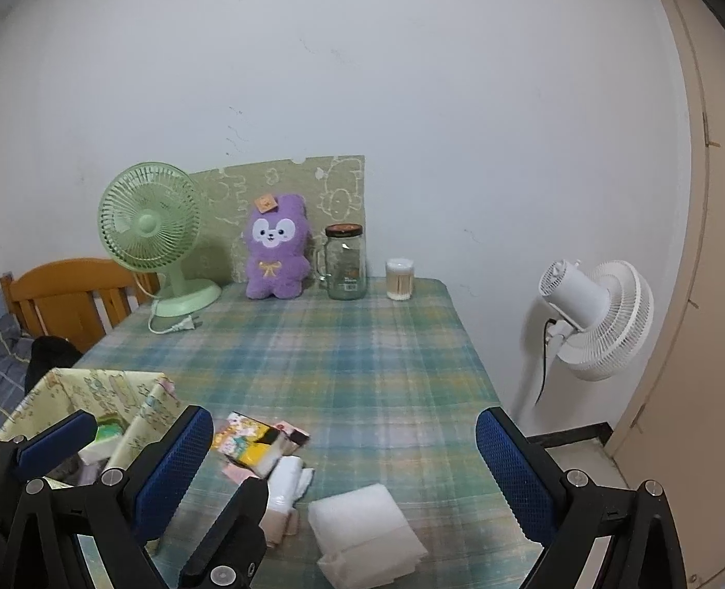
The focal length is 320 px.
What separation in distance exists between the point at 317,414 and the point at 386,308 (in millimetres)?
292

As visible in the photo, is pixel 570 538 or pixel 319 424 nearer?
pixel 570 538

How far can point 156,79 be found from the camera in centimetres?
52.2

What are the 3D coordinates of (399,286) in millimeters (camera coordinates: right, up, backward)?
(72, 15, -620)

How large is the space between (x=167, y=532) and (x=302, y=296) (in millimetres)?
519

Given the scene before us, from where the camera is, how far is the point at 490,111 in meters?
0.585

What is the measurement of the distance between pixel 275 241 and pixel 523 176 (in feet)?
1.892

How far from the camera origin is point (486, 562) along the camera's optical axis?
0.569 feet

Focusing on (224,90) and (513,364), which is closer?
(224,90)

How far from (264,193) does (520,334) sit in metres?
0.749

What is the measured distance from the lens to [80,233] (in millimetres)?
661

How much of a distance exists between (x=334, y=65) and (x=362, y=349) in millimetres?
578

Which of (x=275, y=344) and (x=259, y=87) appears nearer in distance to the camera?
(x=275, y=344)

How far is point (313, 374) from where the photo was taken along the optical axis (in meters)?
0.419

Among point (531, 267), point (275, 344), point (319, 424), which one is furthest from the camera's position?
point (531, 267)

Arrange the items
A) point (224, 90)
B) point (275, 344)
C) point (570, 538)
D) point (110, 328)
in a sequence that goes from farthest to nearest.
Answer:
point (110, 328) > point (224, 90) > point (275, 344) > point (570, 538)

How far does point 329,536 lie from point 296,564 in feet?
0.135

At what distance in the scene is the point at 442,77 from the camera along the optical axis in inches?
21.96

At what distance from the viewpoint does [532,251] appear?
712 millimetres

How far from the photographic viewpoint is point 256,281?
2.064 ft

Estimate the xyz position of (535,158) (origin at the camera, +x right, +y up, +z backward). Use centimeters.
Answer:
(40.8, 32.5, -62.3)

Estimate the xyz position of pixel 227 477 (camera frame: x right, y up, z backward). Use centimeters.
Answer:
(-13.2, -18.0, -25.8)

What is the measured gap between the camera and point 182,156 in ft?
2.017
